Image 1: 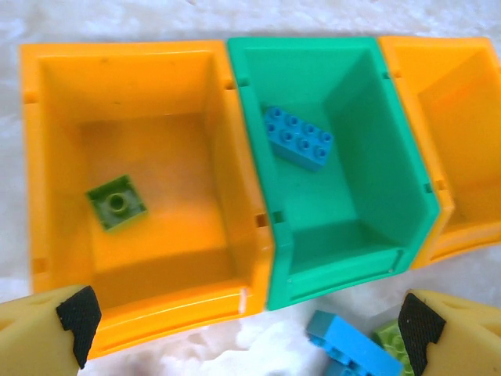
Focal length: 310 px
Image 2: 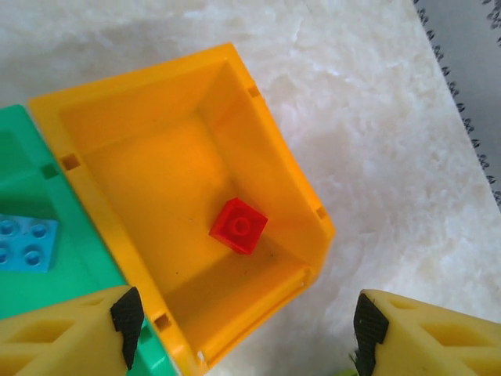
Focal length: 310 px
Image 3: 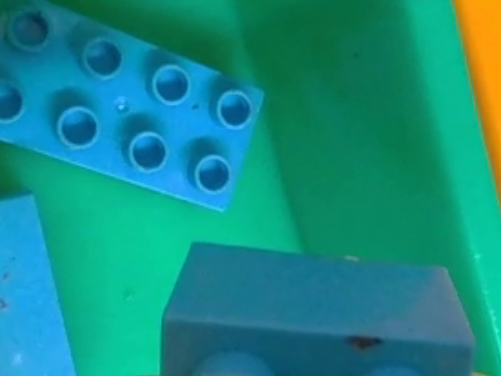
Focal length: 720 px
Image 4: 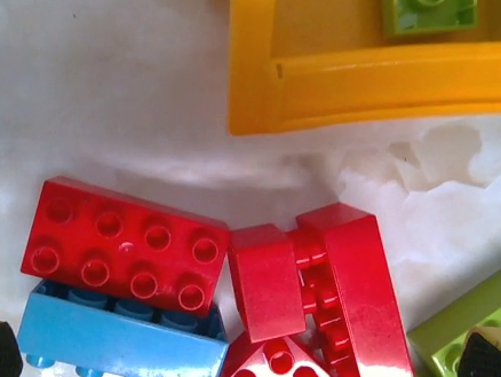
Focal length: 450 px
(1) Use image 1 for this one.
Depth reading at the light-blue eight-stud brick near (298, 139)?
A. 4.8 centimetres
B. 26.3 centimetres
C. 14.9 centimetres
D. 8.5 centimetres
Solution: B
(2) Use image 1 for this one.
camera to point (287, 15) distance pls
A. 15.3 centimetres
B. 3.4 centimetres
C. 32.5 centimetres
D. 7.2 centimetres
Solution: C
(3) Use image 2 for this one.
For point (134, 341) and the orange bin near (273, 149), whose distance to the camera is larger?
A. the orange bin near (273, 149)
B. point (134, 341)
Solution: A
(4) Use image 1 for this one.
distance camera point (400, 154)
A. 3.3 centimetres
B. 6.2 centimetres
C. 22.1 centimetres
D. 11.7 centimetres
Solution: C
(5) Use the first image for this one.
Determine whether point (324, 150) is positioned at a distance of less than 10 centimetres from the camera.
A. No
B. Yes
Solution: A
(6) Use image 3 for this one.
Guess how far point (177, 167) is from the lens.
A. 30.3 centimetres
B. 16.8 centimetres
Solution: B
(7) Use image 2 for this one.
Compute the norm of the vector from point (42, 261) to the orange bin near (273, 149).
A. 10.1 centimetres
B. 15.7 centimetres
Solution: B
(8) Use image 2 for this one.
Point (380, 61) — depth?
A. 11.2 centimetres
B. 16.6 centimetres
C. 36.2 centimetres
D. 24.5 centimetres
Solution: C
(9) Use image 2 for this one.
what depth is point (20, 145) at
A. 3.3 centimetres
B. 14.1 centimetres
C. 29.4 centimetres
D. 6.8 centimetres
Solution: B
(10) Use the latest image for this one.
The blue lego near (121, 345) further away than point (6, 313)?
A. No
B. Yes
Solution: A
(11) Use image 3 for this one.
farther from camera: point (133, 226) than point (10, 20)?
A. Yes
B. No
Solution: A
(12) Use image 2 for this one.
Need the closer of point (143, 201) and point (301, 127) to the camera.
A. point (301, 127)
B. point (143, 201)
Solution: B
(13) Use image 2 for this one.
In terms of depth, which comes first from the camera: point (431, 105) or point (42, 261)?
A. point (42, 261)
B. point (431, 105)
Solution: A
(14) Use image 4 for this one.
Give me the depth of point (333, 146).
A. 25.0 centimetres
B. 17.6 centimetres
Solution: B
